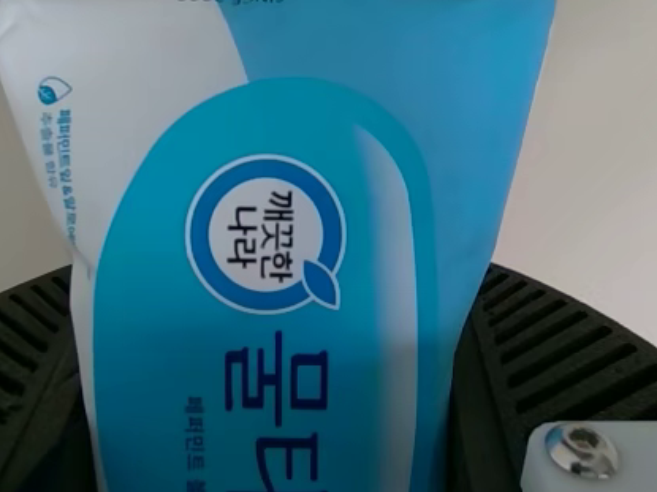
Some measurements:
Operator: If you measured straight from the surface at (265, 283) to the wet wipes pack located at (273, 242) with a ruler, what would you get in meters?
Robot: It comes to 0.006 m.
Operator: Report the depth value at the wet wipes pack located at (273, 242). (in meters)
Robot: Roughly 0.083 m from the viewpoint.
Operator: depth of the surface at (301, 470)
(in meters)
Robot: About 0.088 m from the camera.
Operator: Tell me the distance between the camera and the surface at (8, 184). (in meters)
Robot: Approximately 0.141 m.
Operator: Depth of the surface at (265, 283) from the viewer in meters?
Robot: I'd estimate 0.083 m.
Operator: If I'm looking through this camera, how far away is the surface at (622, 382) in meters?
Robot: It's about 0.083 m away.
